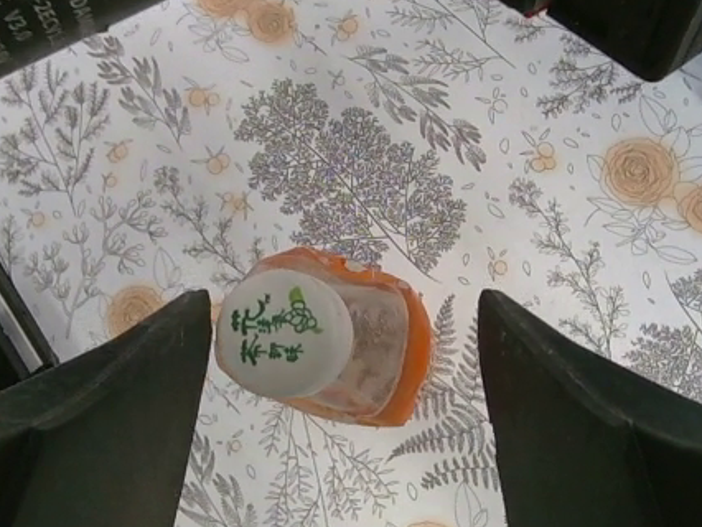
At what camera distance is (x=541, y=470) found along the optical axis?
103 millimetres

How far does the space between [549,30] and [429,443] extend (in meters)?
0.246

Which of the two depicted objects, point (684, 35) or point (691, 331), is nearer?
point (684, 35)

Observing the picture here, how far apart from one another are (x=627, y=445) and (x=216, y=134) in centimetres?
36.3

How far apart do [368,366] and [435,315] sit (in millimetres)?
200

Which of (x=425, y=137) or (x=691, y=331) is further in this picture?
(x=425, y=137)

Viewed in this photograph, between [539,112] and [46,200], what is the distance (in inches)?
12.30

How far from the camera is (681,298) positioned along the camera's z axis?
1.120 feet

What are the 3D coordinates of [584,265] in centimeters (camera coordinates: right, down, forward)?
(12.7, 0.1, 35.2)

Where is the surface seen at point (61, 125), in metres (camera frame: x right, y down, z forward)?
(-0.192, -0.091, 0.421)

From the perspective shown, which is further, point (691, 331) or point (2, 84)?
point (2, 84)

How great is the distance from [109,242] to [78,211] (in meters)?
0.032

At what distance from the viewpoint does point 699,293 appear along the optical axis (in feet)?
1.117

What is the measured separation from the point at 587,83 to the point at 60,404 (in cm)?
35.2

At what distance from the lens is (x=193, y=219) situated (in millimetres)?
395

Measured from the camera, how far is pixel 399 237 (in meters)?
0.372

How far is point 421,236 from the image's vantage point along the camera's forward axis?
1.213 ft

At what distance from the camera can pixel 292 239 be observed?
0.383 meters

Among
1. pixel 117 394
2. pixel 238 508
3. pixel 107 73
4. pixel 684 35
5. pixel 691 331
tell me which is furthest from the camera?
pixel 107 73

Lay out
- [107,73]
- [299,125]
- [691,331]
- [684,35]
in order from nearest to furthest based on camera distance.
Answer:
1. [684,35]
2. [691,331]
3. [299,125]
4. [107,73]

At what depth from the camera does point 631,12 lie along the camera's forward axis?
4.82 inches

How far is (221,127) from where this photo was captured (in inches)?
15.77

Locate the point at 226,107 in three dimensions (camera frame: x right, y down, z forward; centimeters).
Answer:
(-7.8, -9.8, 40.2)
